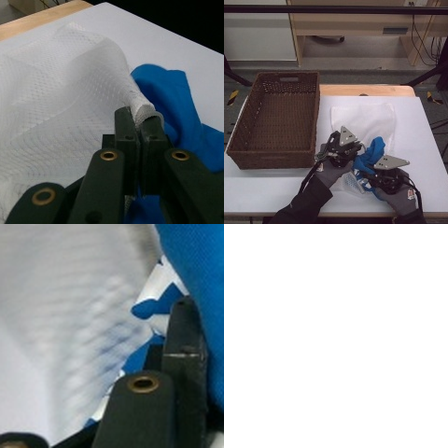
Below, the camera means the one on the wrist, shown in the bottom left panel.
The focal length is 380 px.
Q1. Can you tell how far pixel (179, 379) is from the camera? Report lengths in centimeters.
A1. 8 centimeters

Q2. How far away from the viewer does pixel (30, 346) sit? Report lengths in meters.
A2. 0.18 meters

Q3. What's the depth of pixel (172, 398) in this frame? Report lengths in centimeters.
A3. 7 centimeters

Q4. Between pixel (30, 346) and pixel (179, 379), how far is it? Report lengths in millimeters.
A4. 114 millimeters

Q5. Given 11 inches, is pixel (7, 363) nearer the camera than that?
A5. Yes

